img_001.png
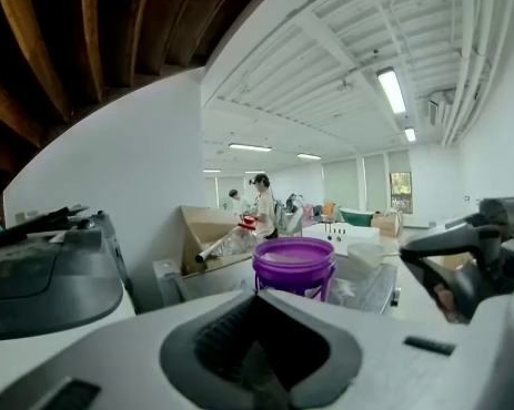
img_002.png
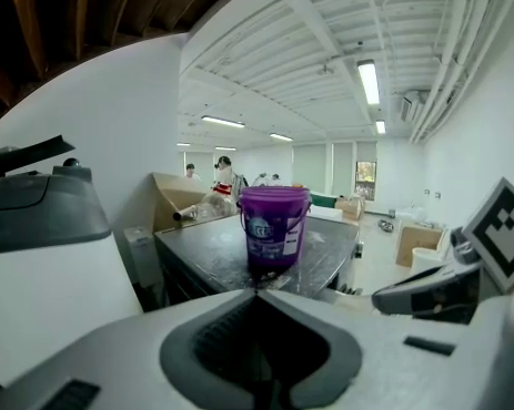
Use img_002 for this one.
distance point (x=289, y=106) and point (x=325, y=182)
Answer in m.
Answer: Around 2.87 meters.
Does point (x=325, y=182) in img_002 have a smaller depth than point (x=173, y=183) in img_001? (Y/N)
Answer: N.
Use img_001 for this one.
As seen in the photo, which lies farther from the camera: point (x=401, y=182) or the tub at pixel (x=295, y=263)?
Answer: Point (x=401, y=182).
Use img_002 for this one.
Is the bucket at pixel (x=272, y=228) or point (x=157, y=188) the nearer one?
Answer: The bucket at pixel (x=272, y=228).
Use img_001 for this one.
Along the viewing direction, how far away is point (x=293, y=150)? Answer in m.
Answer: Around 5.10 meters.
